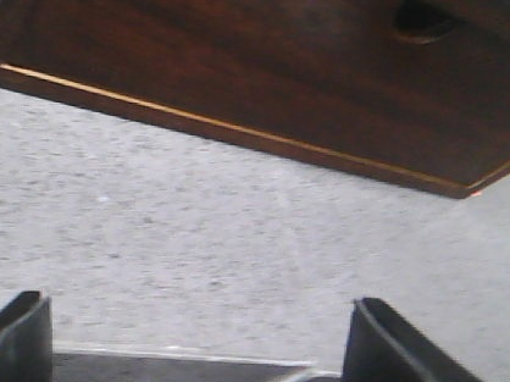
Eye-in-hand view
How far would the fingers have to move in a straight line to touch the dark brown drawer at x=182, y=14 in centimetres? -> Looks like 15.8 cm.
